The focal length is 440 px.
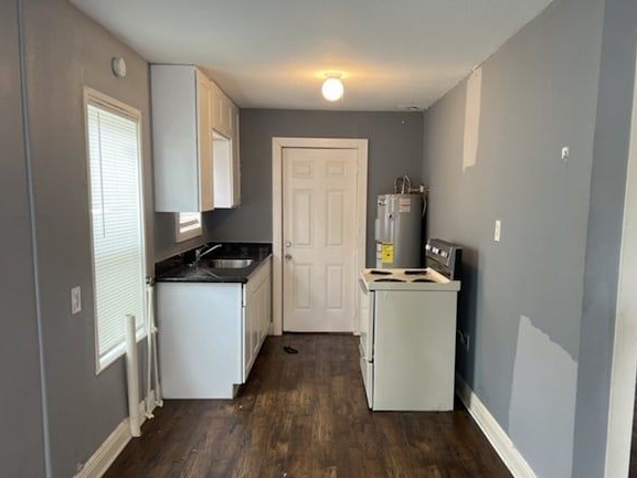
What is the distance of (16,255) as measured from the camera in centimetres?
168

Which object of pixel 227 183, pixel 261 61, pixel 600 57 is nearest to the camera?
pixel 600 57

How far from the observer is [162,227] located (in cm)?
328

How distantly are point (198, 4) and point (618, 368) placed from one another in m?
2.42

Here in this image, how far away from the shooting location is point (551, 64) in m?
1.98

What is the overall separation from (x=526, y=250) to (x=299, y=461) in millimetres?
1690

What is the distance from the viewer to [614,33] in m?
1.62

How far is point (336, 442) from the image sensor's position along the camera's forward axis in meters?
2.64

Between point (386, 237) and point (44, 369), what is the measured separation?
3084 millimetres

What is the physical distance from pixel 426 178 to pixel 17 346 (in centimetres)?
370

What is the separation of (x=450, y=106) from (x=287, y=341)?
277 cm

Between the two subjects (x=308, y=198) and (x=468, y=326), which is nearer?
(x=468, y=326)

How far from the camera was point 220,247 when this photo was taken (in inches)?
180

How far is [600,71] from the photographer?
1.63 m

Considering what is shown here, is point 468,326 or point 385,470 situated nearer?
point 385,470

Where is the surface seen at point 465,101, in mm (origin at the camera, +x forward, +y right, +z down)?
(3240, 1105, -1038)

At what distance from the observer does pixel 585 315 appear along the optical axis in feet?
5.66

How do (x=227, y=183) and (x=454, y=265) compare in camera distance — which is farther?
(x=227, y=183)

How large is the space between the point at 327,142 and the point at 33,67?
3.08 m

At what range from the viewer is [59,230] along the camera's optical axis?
197 centimetres

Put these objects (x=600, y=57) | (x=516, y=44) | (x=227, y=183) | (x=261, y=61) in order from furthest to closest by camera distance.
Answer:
(x=227, y=183) > (x=261, y=61) > (x=516, y=44) > (x=600, y=57)

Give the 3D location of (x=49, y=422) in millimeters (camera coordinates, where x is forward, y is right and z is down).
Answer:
(1878, -1140, 777)

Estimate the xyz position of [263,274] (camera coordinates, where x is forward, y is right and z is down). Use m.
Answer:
(4.12, -0.52, 0.33)
